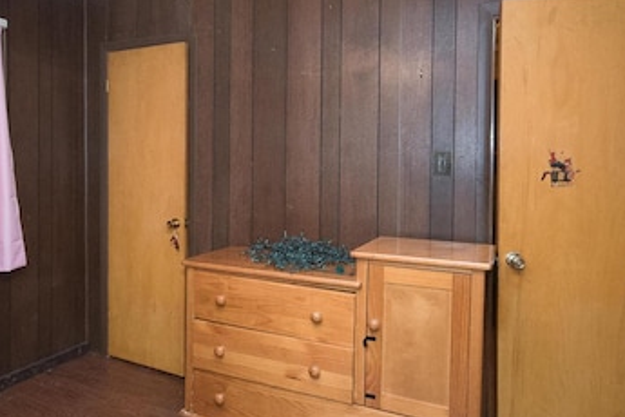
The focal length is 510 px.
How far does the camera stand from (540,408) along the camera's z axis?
7.46 ft

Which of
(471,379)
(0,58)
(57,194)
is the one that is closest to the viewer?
(471,379)

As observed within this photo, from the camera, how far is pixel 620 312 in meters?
2.23

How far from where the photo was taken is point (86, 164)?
3353 millimetres

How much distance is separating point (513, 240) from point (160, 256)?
6.62 feet

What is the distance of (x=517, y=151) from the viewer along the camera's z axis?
7.48ft

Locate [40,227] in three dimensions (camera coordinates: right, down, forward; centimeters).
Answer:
(-169, 12, 298)

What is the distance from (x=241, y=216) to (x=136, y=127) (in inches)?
37.4

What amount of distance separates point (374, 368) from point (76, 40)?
2781mm

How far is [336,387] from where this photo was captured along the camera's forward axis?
214 centimetres

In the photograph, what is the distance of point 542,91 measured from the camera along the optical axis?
7.44 ft

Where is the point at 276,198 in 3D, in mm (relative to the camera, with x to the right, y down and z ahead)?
(-221, -53, 2899)

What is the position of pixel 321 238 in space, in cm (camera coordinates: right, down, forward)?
(3, 16, 280)

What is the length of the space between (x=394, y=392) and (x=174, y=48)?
7.60ft

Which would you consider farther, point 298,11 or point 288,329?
point 298,11

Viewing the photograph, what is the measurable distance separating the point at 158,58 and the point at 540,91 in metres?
2.13

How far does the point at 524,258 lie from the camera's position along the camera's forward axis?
89.3 inches

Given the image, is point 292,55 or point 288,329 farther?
point 292,55

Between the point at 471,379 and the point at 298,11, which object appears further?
the point at 298,11

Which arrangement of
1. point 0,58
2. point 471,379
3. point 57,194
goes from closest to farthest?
point 471,379
point 0,58
point 57,194

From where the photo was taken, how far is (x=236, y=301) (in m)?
2.29

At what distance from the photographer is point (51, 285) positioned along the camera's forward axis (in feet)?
10.1

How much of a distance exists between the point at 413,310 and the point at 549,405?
77 centimetres
